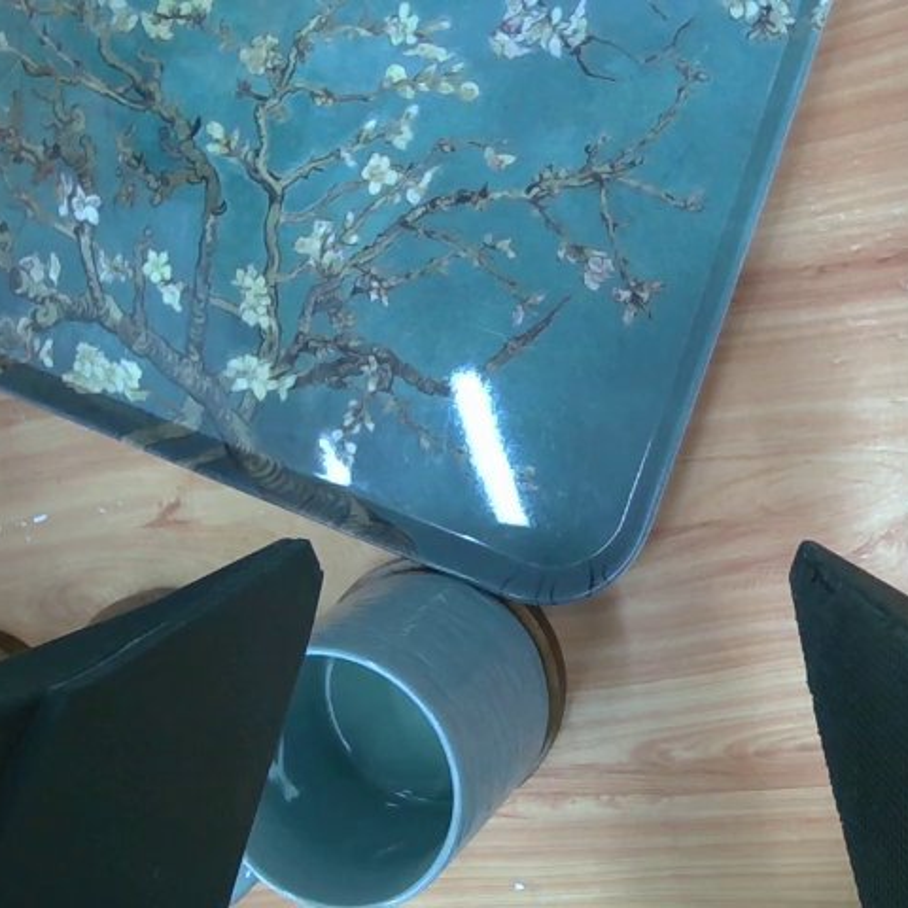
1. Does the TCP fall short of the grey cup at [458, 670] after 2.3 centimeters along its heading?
yes
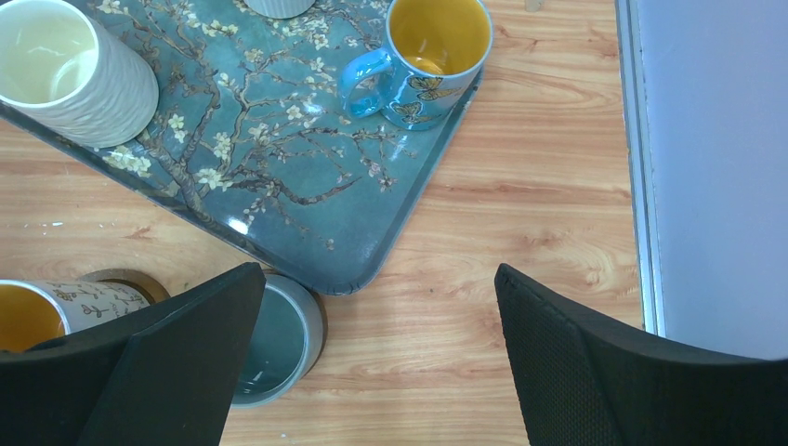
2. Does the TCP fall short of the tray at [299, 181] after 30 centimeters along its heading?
no
